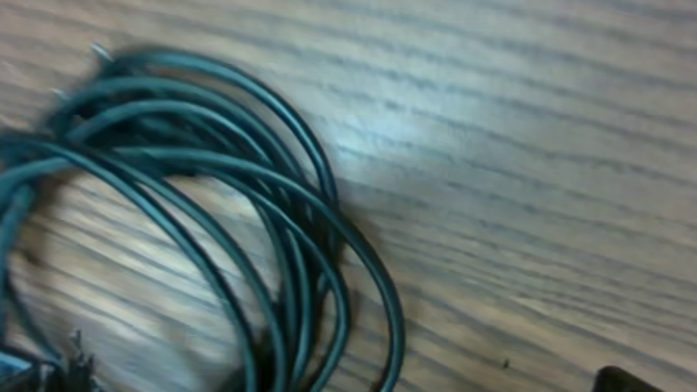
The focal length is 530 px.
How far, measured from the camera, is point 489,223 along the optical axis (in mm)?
167

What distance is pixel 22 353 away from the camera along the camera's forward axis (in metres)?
0.164

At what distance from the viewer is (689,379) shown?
0.540 feet

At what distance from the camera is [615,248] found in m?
0.165

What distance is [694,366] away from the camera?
6.47 inches

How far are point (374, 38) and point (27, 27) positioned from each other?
0.376 feet

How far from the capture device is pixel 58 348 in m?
0.172

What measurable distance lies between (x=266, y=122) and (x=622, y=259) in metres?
0.119

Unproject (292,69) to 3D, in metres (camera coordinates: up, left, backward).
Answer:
(0.040, 0.018, -0.169)

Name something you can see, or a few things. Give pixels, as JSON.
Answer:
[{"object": "cables", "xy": [220, 282]}]

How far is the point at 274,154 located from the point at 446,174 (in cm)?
5.4

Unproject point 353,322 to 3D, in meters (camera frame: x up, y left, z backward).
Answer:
(-0.040, -0.001, -0.168)

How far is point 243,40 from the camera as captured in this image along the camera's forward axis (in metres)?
0.170

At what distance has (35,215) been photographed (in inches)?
6.77

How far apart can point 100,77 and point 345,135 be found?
0.267 feet
